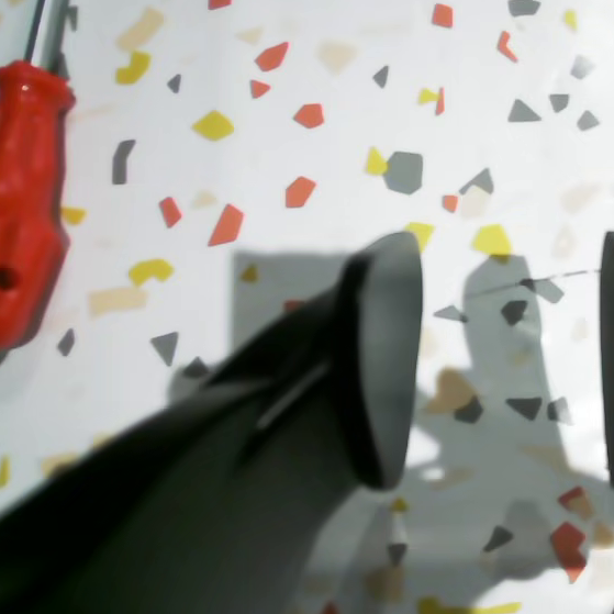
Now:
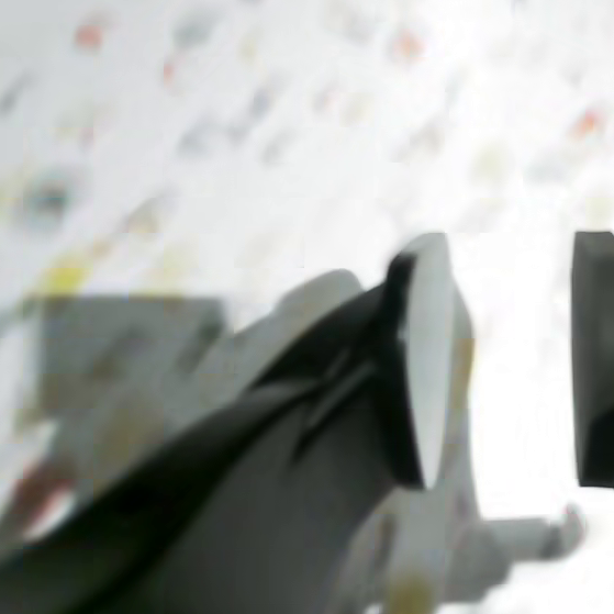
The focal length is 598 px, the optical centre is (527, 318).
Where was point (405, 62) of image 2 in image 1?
out of view
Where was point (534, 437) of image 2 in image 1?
out of view
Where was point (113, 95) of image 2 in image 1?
[450, 83]
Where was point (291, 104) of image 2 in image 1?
[597, 86]
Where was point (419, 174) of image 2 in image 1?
out of view
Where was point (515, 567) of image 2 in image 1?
out of view
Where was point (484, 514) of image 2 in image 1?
out of view
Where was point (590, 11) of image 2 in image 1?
out of view
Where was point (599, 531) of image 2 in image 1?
out of view
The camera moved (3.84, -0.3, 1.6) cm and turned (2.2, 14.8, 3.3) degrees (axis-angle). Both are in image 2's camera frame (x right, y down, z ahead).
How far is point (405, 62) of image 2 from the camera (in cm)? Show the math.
Match in image 1: out of view, so can't triangulate
Depth by eye ≈ 18.9 cm
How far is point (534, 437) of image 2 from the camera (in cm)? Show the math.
Match in image 1: out of view, so can't triangulate
Depth by eye ≈ 17.4 cm
